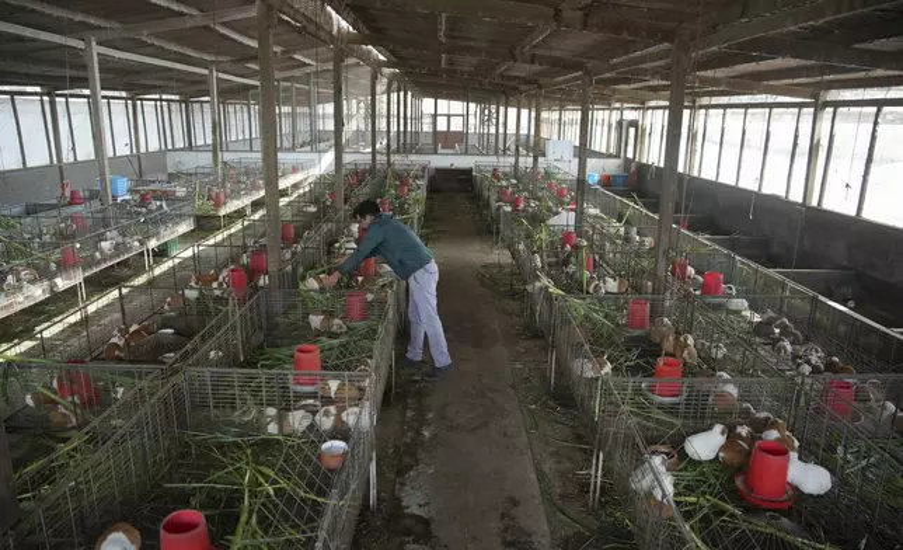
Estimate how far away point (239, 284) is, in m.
7.309
